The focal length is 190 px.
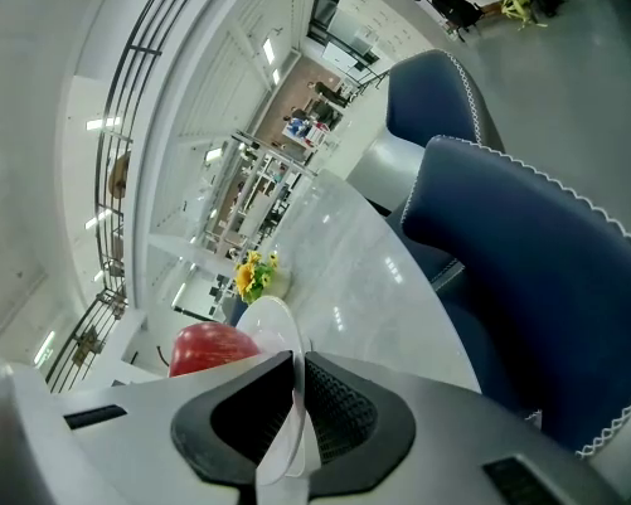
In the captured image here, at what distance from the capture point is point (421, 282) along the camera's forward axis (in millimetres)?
227

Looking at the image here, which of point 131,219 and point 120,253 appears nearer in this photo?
point 131,219

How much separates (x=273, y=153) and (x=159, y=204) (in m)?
2.05

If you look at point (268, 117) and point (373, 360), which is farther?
point (268, 117)

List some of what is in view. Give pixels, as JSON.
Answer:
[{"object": "apple", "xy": [210, 346]}, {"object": "plate", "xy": [278, 326]}]

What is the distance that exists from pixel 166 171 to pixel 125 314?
3490mm

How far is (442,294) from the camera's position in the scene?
380mm

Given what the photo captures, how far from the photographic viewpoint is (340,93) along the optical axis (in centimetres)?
459.9

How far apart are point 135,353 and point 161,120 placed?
5.08m

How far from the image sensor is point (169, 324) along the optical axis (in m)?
4.14

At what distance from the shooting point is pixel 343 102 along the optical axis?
184.72 inches

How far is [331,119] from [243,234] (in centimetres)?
425.0

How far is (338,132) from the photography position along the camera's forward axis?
423.6cm

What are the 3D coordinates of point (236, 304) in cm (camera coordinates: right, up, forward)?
(-42.9, -28.1, 95.8)

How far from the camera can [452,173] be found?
18.5cm

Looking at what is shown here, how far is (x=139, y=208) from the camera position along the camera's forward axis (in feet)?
7.13

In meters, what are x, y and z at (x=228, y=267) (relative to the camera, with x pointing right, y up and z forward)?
(-1.447, -0.248, 2.971)

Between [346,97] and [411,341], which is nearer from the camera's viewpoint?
[411,341]
